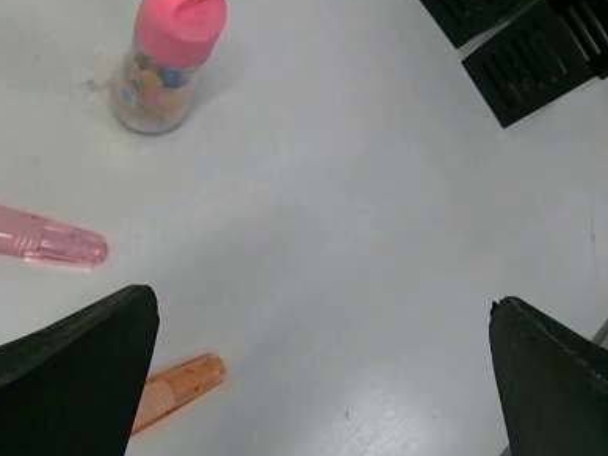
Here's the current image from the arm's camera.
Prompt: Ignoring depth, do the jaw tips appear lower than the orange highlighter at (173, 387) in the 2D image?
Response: no

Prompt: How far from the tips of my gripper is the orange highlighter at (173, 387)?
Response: approx. 0.248 meters

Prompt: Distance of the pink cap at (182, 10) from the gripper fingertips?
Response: approx. 0.212 meters

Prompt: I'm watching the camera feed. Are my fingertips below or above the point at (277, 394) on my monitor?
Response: above

